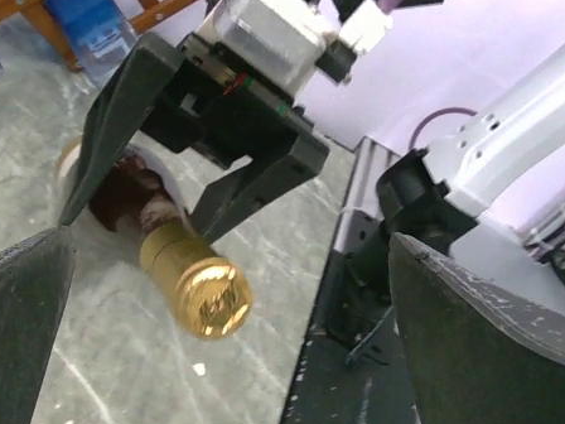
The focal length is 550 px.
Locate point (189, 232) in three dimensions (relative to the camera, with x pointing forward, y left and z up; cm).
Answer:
(23.8, 4.1, -0.9)

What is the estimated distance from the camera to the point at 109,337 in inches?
15.91

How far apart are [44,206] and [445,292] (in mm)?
419

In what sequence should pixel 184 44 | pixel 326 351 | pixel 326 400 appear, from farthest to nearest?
pixel 326 351
pixel 326 400
pixel 184 44

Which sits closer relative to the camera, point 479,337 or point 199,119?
point 479,337

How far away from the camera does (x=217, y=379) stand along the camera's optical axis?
0.426m

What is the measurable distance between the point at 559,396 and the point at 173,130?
0.268 meters

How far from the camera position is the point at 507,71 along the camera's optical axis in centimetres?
72.5

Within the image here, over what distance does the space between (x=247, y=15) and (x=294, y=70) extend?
0.029 m

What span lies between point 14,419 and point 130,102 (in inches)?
6.81

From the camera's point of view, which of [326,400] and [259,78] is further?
[326,400]

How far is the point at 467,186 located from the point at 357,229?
190mm

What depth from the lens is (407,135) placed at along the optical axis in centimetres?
81.2

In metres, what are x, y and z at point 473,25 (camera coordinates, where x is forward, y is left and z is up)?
(0.701, -0.246, 0.240)

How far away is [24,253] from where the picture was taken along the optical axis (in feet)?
0.387

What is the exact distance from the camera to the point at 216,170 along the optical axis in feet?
1.956

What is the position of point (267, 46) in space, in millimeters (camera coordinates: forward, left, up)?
(212, 6, 66)

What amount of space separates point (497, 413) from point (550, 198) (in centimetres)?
80.2

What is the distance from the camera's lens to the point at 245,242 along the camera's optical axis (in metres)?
0.543

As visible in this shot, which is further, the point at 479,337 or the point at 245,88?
the point at 245,88

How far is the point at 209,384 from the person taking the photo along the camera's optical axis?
0.421 metres

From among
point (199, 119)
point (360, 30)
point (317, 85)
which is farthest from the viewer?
point (317, 85)

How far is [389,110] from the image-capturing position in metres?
0.796
